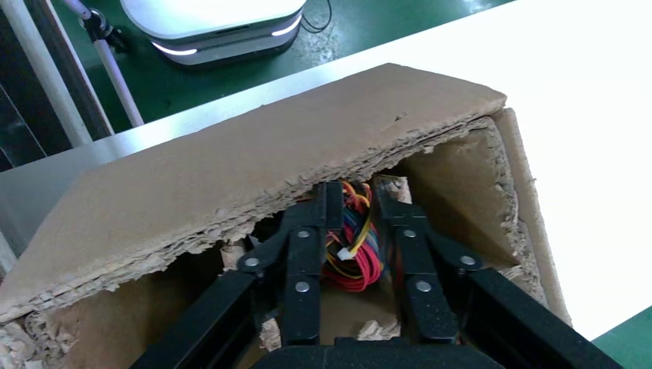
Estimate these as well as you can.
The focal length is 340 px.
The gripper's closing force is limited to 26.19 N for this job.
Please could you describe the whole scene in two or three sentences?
A black gripper reaches into a brown cardboard box with rough, torn edges, where there is a bundle of colourful wires. The box rests on a white surface. Behind it are a green floor, a white and grey device with glowing light strips, and some pole-like parts at the left.
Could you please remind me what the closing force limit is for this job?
26.19 N
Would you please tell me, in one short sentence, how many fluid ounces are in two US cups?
Two US cups contain 16 US fluid ounces.
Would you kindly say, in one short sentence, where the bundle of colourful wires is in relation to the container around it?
The bundle of wires is inside the cardboard box.
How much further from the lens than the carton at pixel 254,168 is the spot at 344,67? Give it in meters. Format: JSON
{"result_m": 0.217}
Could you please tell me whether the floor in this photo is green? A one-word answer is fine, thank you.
Yes
